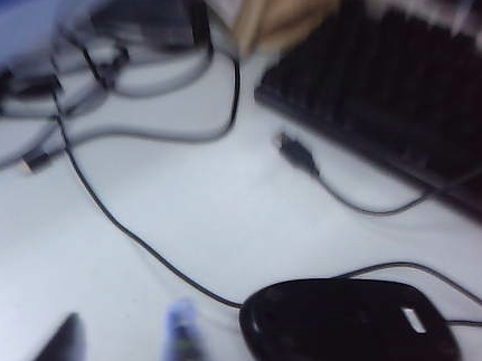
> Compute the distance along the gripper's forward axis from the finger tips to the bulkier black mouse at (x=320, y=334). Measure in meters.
0.091 metres.
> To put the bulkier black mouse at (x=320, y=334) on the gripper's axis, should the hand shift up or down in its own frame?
Down.
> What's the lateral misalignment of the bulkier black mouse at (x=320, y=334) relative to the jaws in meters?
Right: 0.077 metres.
